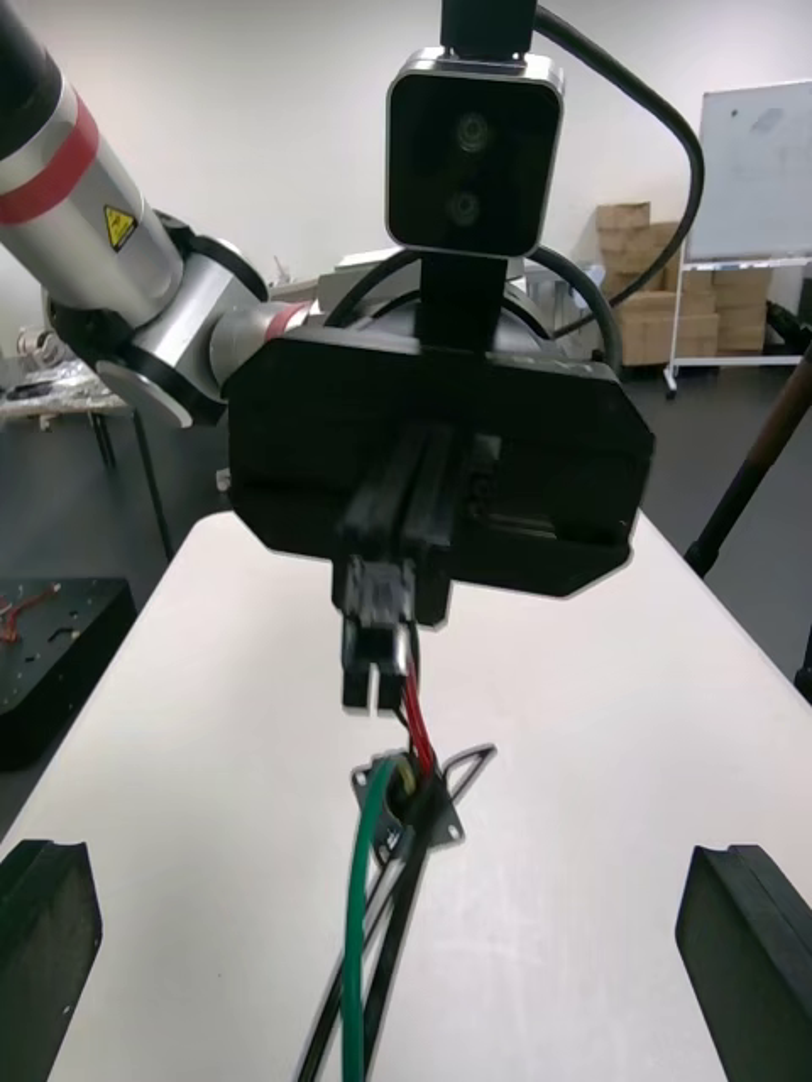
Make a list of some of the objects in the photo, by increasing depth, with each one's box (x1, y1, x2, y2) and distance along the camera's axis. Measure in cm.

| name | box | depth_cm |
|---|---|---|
| black cable | [325, 250, 420, 328] | 27.8 |
| black tripod | [685, 345, 812, 703] | 105.0 |
| whiteboard | [687, 81, 812, 262] | 383.2 |
| cardboard box | [682, 270, 714, 294] | 453.1 |
| cardboard box | [595, 203, 651, 232] | 462.5 |
| cardboard box | [621, 313, 719, 367] | 472.9 |

